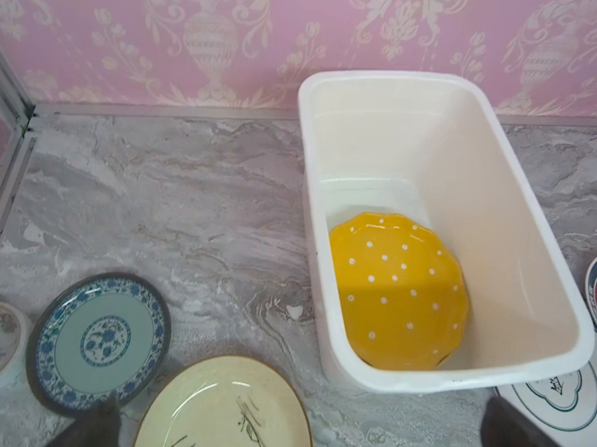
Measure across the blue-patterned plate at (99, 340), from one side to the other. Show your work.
Real size ≈ 12.9 cm
Edges: (83, 280), (109, 394)
Apparent size = √((109 − 83)² + (394 − 280)²) = 117 px
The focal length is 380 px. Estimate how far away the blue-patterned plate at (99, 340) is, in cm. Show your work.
Distance from the camera = focal length × real size / apparent size = 380 × 12.9 / 117 = 41.9 cm
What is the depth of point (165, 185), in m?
0.556
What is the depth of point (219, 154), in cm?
59.4
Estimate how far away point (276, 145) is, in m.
0.616
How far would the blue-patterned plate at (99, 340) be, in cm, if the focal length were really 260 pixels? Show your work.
Distance from the camera = focal length × real size / apparent size = 260 × 12.9 / 117 = 28.7 cm
